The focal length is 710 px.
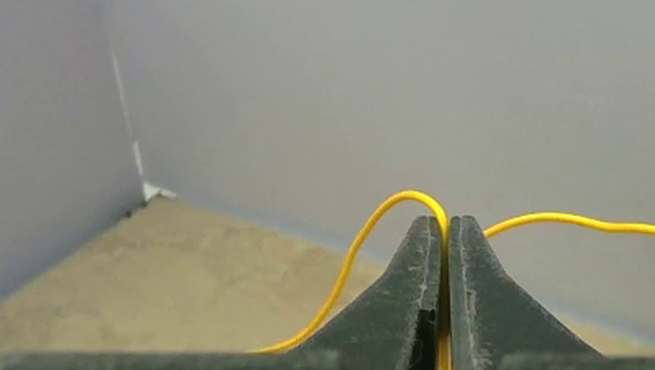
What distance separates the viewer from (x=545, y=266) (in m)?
0.778

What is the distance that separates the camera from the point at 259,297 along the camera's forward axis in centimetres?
87.7

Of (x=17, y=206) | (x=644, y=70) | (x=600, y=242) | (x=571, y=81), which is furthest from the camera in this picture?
(x=17, y=206)

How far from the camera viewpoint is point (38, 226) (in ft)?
3.283

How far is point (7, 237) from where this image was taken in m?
0.965

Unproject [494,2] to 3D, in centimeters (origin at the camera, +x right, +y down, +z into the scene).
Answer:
(16.1, -17.6, 65.7)

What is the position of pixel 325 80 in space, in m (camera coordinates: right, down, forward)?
(0.001, -0.122, 0.827)

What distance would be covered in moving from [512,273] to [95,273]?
52.2 centimetres

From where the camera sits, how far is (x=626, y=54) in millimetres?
606

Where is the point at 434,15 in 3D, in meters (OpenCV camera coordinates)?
(0.109, -0.172, 0.702)

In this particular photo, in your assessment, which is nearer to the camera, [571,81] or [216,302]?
[571,81]

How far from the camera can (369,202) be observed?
0.879 m

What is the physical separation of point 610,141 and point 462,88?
162 mm

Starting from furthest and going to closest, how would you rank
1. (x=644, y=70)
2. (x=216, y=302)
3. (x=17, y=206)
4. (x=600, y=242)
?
(x=17, y=206), (x=216, y=302), (x=600, y=242), (x=644, y=70)

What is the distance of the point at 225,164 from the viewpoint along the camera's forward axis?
3.294ft

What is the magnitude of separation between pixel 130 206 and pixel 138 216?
81 millimetres

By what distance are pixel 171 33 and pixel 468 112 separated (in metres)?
0.416

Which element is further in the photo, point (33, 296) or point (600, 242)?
point (33, 296)

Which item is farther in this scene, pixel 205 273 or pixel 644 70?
pixel 205 273

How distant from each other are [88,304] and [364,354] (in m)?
0.873

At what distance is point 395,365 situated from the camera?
74 mm

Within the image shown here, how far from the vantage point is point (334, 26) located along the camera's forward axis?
0.783 metres

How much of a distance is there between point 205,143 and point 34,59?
0.748 feet
